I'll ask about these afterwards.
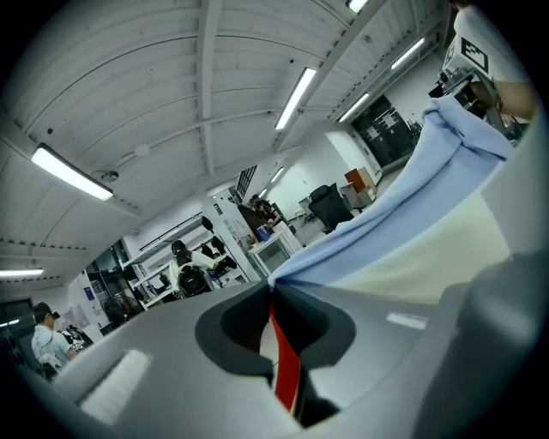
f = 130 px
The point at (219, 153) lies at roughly 2.53 m from the camera.
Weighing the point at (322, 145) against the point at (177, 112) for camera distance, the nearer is the point at (177, 112).
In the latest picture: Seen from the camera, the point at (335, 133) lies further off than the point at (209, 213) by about 0.84 m.
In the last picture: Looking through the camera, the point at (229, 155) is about 2.86 m away.
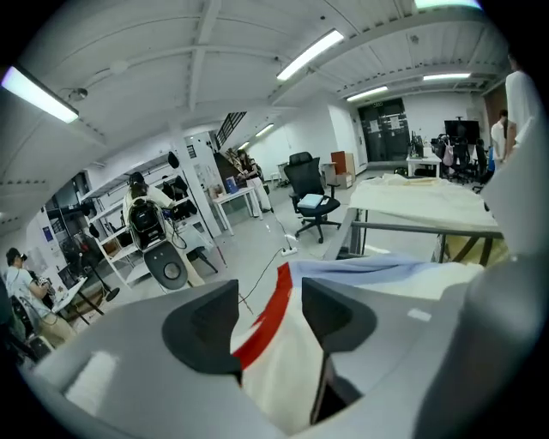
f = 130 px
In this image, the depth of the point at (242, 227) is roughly 2.80 m.
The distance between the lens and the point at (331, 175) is 3.53 m.
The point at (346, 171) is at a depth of 3.34 m.
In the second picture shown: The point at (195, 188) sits 2.45 m from the camera.
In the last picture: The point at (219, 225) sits 3.08 m from the camera.
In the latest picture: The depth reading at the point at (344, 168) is 3.33 m.
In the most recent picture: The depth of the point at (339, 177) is 3.23 m.
